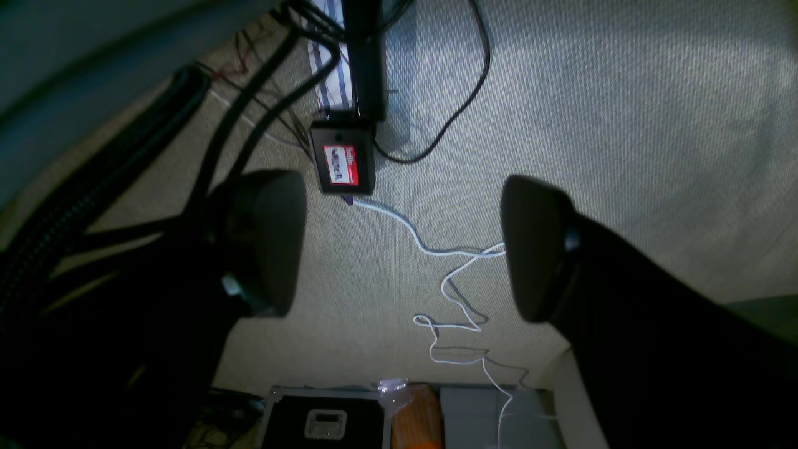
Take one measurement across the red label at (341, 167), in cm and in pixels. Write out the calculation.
Physical size ≈ 6.3 cm
Edges: (339, 144), (344, 184)
Size in the image = √((344 - 339)² + (184 - 144)²) = 40 px
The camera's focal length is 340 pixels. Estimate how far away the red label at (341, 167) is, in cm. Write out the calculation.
Depth = focal length · physical size / size in the image = 340 · 6.3 / 40 = 53.5 cm
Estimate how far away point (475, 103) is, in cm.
48.5
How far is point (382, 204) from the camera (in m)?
0.614
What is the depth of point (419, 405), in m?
1.106
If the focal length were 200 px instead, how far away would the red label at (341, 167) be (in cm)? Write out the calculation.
Depth = focal length · physical size / size in the image = 200 · 6.3 / 40 = 31.5 cm
